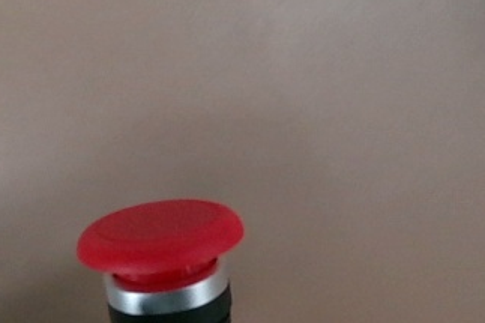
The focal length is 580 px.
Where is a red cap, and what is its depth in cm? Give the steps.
Position in the image: (158, 245)
Opposite edges: (78, 245), (234, 245)
Apparent span = 234 − 78 = 156 px
True span ≈ 3.6 cm
Depth = focal length × true span / apparent span = 580 × 3.6 / 156 = 13.4 cm
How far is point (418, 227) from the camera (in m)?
0.430
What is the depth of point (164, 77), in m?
0.415
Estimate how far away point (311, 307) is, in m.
0.446
